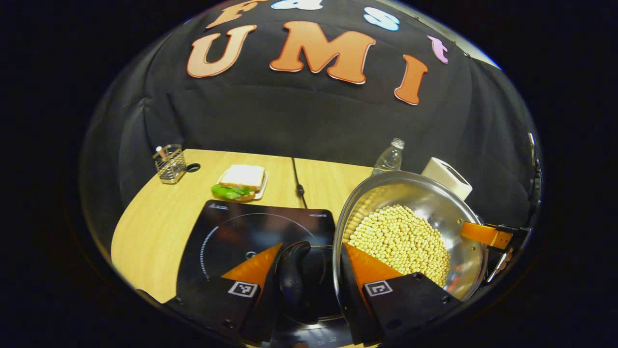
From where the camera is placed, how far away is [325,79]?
445mm

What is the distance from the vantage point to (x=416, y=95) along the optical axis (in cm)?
45.6

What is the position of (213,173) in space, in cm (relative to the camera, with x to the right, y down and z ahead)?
(-30.7, -0.7, 42.9)

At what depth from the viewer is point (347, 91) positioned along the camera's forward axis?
47.2 cm

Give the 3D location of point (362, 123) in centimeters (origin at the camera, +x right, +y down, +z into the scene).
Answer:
(21.4, -23.5, 55.1)

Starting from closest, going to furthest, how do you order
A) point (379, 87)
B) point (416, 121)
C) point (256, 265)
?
point (256, 265)
point (379, 87)
point (416, 121)

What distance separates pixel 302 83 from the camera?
45.4 centimetres

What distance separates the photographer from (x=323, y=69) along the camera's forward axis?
1.372 ft

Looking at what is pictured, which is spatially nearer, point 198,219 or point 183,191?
point 198,219

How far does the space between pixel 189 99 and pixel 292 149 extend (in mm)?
547

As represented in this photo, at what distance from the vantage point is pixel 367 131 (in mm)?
577

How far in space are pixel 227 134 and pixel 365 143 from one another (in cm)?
58.8

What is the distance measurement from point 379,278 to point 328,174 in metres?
0.475

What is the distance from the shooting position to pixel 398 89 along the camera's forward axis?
45.0cm

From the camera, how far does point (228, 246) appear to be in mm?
201

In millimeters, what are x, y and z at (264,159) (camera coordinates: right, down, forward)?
(-169, -71, 569)

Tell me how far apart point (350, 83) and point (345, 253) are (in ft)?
1.887

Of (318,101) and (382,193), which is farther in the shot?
(318,101)

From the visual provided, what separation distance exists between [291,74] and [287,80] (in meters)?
0.033

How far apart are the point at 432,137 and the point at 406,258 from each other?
74.6 centimetres

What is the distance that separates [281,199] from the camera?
0.387m

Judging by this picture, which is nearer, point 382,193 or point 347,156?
point 382,193

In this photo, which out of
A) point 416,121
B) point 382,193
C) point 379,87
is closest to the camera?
point 382,193
